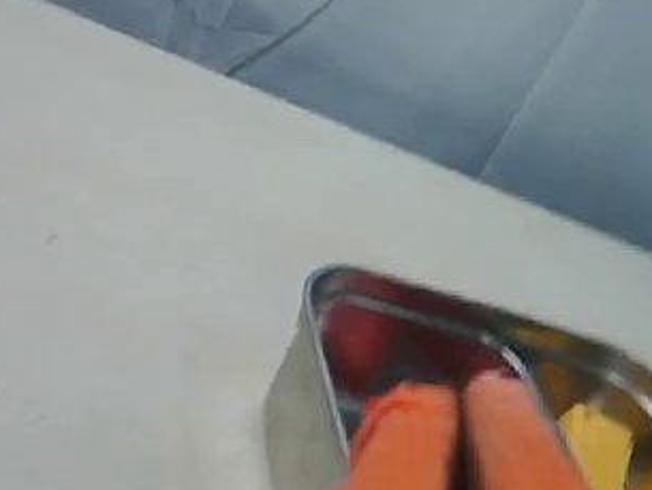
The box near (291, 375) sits 43 cm from the camera.
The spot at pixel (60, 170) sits 53 cm from the camera.
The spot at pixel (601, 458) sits 49 cm from the camera.
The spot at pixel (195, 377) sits 46 cm from the camera.
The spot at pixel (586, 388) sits 53 cm from the camera.
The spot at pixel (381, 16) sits 80 cm from the camera.
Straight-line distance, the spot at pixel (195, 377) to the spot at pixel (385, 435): 37 cm.
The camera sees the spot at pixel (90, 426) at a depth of 41 cm.
